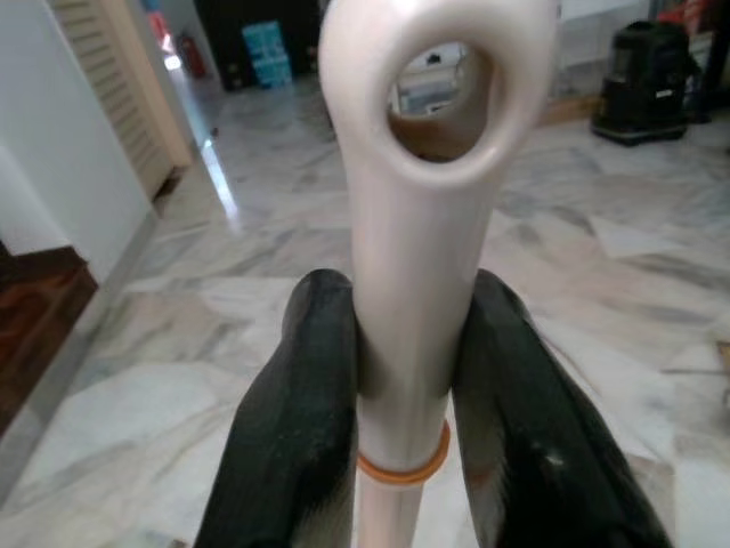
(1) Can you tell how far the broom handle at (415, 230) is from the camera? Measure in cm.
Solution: 6.4 centimeters
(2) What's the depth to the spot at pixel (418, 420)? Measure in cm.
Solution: 9.7 centimeters
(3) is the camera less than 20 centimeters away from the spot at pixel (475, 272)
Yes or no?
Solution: Yes
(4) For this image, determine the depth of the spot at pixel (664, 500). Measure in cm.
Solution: 79.0 centimeters
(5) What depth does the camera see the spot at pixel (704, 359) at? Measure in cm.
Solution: 96.8 centimeters
